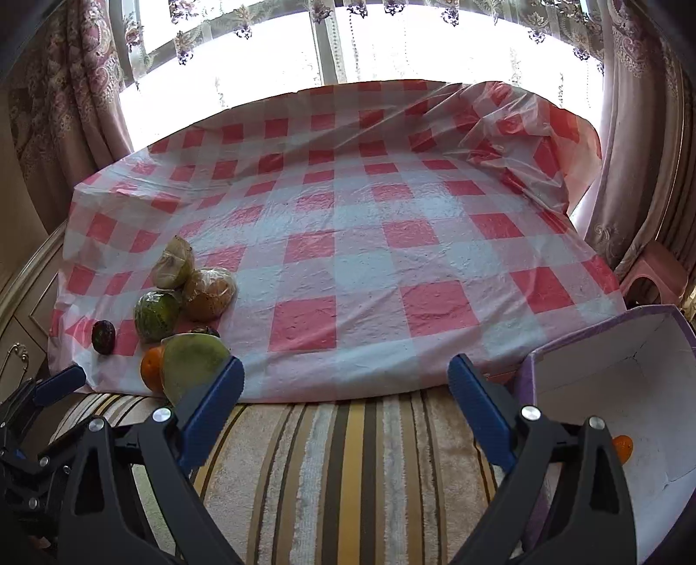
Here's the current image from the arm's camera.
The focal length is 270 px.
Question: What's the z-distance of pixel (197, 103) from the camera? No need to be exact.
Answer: ~53 centimeters.

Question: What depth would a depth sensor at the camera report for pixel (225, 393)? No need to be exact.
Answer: ~9 centimeters.

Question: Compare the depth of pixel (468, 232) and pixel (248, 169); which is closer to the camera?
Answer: Pixel (468, 232).

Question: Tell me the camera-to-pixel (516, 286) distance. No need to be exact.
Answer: ~21 centimeters.

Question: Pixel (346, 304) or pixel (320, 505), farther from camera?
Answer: Pixel (346, 304).

